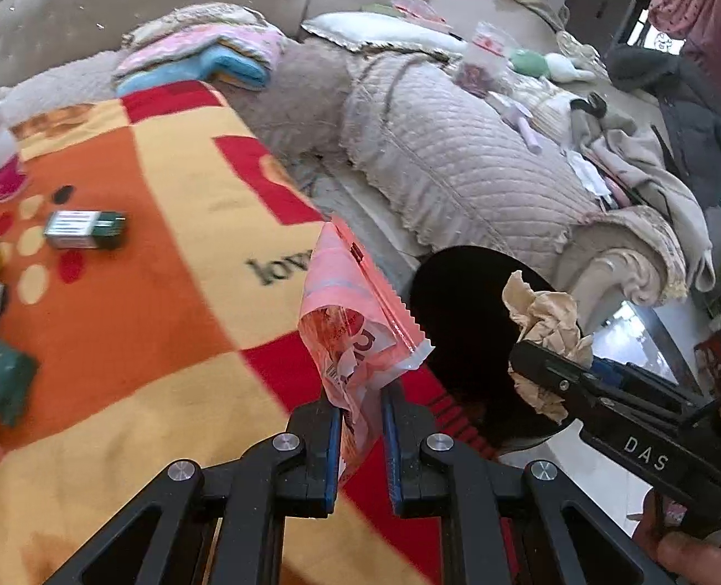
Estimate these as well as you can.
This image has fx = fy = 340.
the quilted beige sofa at pixel (454, 157)/the pink snack wrapper at pixel (351, 317) farther from lens: the quilted beige sofa
the quilted beige sofa at pixel (454, 157) to the wad at pixel (545, 323) dist: 28.2 inches
the bin at pixel (465, 323) z distance from camera: 15.8 inches
